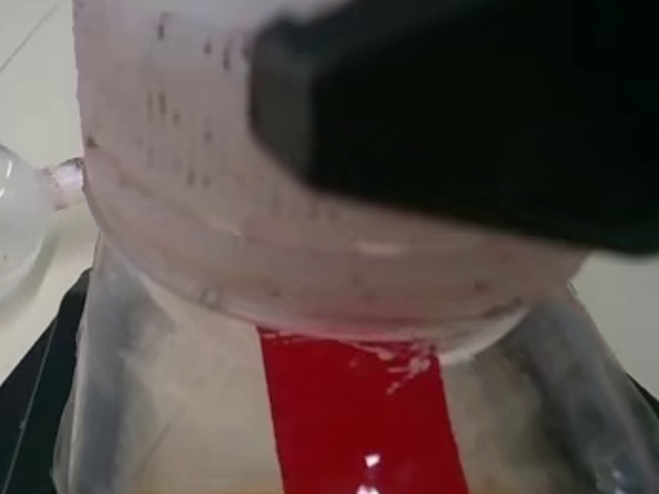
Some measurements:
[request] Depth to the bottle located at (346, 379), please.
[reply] 6.1 cm
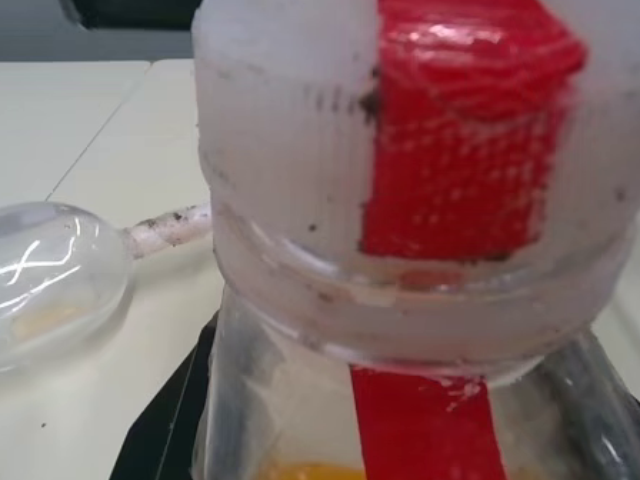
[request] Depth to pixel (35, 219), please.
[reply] 24.4 cm
